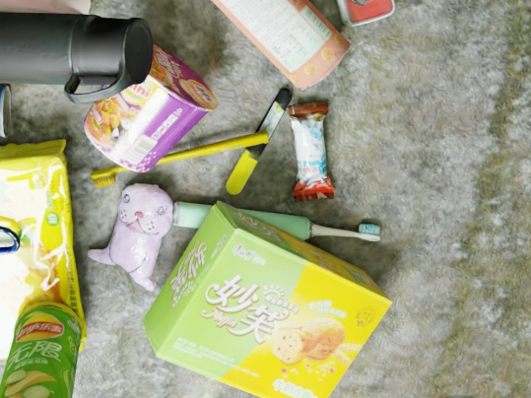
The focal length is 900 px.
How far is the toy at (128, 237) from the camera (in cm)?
95.1
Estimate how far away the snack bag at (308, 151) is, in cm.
93.9
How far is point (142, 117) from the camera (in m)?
0.839
